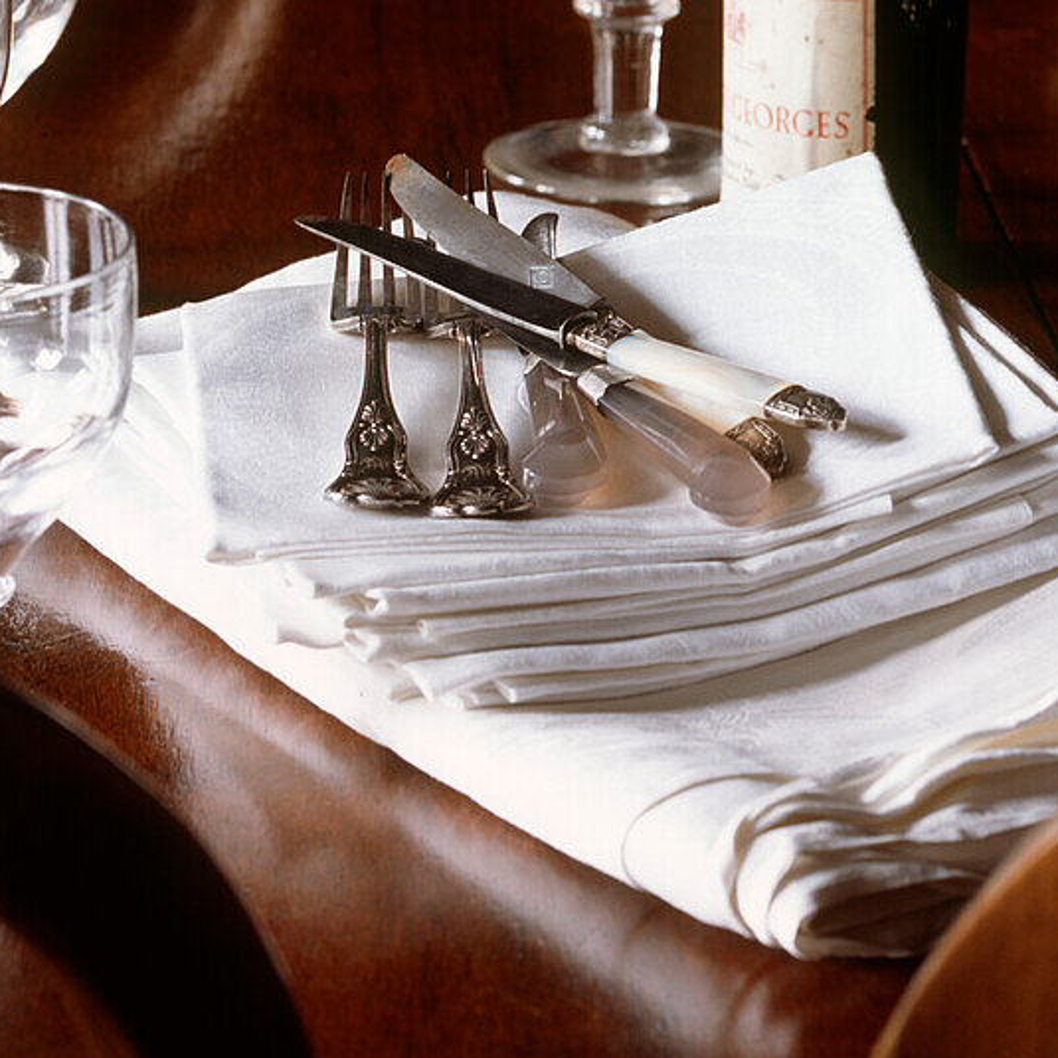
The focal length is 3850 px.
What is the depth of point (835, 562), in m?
0.940
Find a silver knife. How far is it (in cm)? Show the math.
Location: (590, 333)
Endpoints: (303, 218), (839, 424)
Size in pixels = √((839 − 303)² + (424 − 218)²) = 574 px
Actual size ≈ 15.2 cm
Depth = focal length × actual size ÷ size in pixels = 3850 × 15.2 ÷ 574 = 102.0 cm
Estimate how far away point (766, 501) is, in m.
0.953
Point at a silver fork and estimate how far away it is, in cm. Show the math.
Location: (477, 428)
Endpoints: (463, 180), (477, 515)
Size in pixels = √((477 − 463)² + (515 − 180)²) = 335 px
Actual size ≈ 8.4 cm
Depth = focal length × actual size ÷ size in pixels = 3850 × 8.4 ÷ 335 = 96.5 cm
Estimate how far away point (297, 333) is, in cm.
104.2
